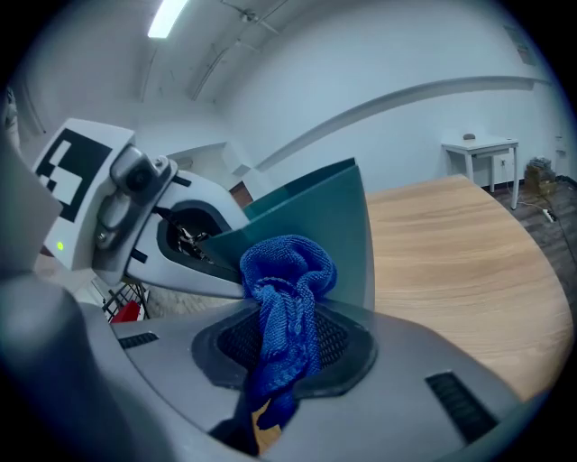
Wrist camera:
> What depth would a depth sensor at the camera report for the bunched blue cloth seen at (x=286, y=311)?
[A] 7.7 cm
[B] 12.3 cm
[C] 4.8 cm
[A]
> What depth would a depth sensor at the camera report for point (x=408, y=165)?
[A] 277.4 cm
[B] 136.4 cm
[B]
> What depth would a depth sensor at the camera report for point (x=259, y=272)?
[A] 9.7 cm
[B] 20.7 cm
[A]
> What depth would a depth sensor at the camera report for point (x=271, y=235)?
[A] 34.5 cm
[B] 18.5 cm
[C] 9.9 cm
[C]
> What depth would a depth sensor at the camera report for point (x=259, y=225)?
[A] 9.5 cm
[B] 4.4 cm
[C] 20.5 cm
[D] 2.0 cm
[A]
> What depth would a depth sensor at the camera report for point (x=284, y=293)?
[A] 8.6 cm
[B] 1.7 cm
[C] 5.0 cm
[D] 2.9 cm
[A]
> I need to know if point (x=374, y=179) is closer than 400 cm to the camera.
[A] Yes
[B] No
[A]
